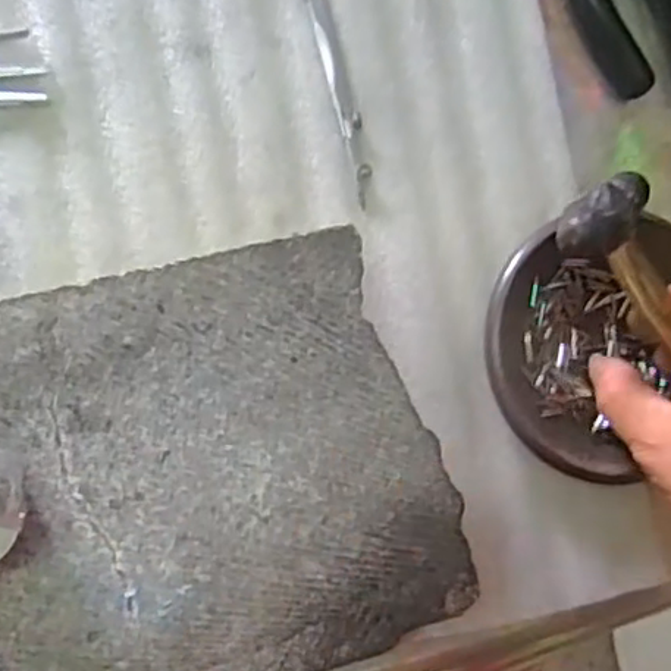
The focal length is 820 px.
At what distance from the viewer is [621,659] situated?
0.954m

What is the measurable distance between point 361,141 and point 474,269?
0.239ft

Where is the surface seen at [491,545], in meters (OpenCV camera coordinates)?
(0.066, 0.091, 0.356)

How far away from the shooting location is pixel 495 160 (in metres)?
0.375

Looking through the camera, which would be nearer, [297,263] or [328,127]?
[297,263]

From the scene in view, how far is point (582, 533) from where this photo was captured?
0.363 meters

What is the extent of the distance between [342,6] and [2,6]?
0.459 feet

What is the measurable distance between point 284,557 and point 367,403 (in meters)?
0.062

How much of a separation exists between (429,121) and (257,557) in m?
0.203

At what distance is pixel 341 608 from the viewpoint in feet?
0.935

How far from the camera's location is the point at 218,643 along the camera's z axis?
0.892 feet

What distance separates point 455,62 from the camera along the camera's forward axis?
1.230 ft

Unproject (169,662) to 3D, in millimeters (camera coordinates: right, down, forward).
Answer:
(-57, 112, 267)

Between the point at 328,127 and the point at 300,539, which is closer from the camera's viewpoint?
the point at 300,539

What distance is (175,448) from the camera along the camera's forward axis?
274mm

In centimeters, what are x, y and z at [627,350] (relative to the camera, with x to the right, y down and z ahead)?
(10.9, 0.7, 32.6)

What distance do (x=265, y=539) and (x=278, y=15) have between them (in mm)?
218

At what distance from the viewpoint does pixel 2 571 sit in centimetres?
25.6

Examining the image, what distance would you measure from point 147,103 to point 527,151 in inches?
6.49

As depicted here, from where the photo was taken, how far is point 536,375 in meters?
0.363
